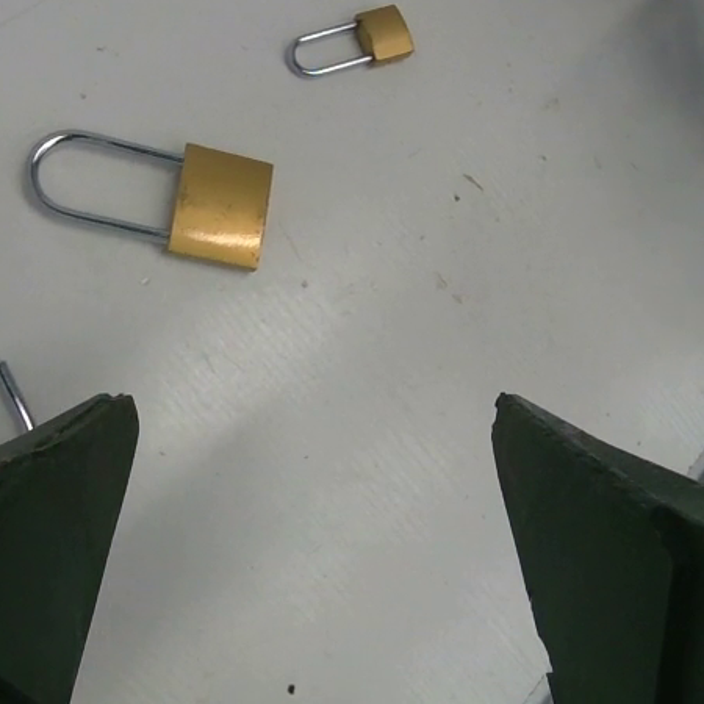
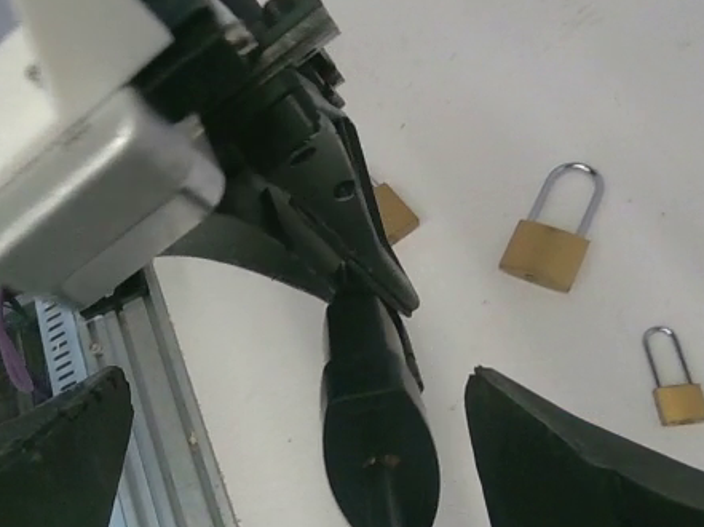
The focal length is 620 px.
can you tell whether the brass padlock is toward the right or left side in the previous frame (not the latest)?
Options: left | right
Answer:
left
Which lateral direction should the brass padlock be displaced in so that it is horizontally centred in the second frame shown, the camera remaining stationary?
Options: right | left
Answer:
left
